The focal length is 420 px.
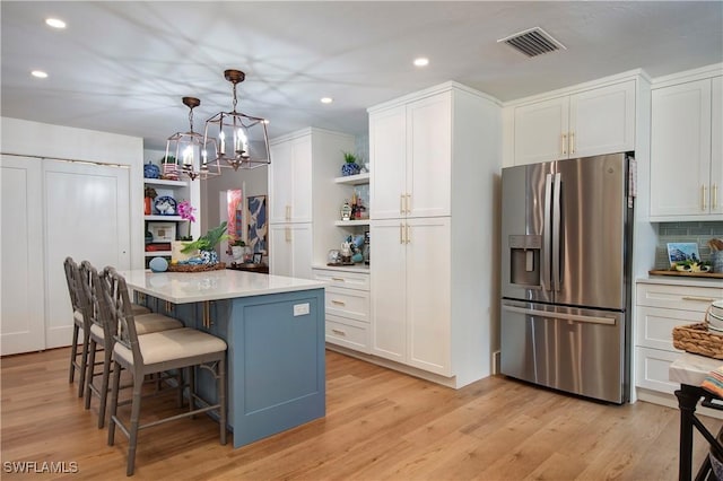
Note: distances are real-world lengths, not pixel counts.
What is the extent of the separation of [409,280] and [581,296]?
1.28 meters

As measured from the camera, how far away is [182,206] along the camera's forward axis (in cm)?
422

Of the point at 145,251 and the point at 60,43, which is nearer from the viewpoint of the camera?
the point at 60,43

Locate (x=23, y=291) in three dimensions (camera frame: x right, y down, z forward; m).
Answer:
(-3.40, 0.52, 4.24)

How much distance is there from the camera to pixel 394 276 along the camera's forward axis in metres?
3.66

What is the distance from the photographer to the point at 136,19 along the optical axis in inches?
88.7

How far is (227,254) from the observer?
670 centimetres

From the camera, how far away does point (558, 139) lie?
336cm

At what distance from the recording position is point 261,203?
20.4ft

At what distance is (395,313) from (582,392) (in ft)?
4.92

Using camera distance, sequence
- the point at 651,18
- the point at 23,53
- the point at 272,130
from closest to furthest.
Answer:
the point at 651,18, the point at 23,53, the point at 272,130

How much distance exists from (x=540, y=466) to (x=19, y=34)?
373 cm

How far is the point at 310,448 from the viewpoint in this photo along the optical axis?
236cm

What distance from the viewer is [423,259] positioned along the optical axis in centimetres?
343

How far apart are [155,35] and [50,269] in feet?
10.6

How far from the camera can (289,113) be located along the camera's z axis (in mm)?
3986

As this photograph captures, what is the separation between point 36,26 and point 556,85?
342 cm

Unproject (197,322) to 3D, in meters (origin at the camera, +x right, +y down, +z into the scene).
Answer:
(-1.10, 0.55, 2.83)

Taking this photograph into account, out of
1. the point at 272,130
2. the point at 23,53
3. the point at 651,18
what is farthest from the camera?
the point at 272,130

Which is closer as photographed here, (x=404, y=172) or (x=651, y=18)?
(x=651, y=18)

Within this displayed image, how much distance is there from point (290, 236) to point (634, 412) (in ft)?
11.5

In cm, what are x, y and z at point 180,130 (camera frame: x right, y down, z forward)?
(-197, -120, 459)

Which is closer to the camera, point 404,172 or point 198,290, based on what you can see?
point 198,290
